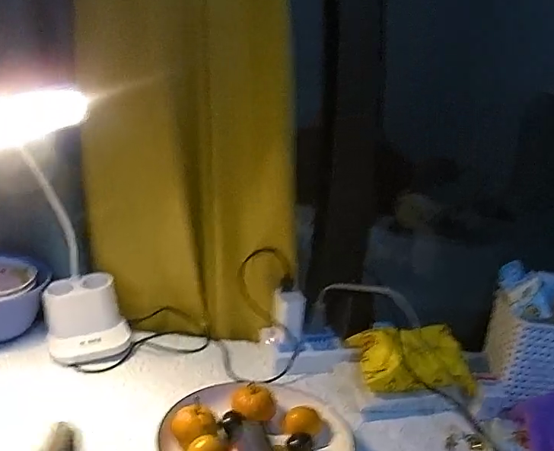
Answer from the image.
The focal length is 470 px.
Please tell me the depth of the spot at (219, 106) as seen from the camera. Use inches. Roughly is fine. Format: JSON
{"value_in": 20}
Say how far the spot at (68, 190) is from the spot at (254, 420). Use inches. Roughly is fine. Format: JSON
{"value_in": 14}
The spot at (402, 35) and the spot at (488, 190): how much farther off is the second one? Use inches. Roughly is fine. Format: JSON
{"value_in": 4}
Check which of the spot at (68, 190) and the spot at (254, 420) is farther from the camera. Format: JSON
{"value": "spot at (68, 190)"}
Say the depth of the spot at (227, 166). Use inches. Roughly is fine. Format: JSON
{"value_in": 21}
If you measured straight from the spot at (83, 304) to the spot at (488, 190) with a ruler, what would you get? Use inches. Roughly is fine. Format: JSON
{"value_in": 24}
